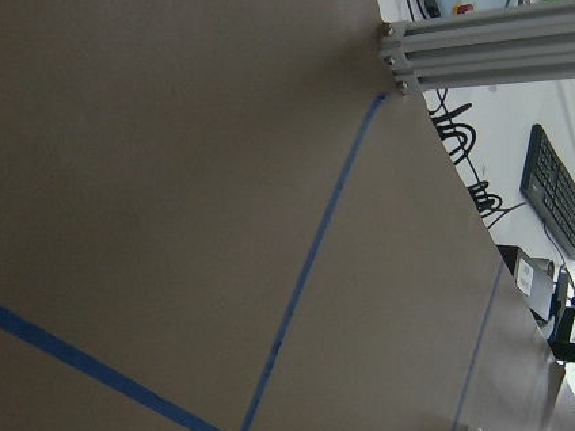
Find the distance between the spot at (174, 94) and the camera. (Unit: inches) around 16.2 in
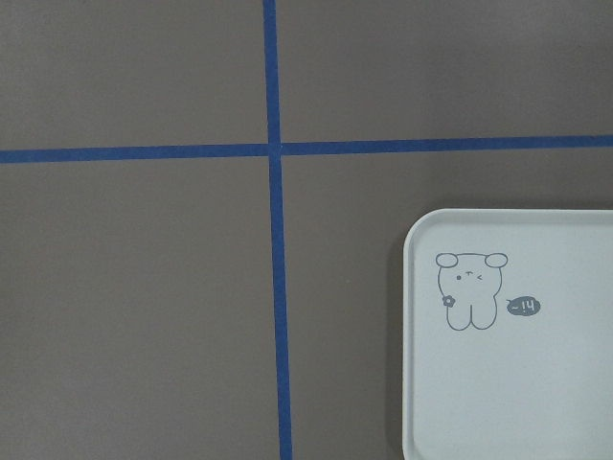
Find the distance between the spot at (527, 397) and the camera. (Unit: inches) around 14.3 in
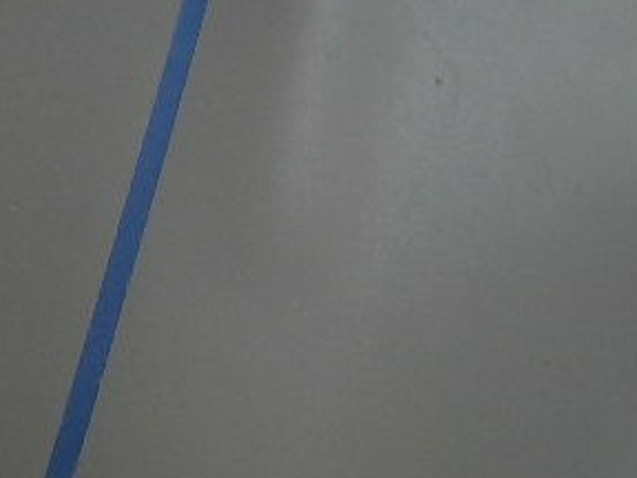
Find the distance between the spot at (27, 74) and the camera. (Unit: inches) around 15.2 in
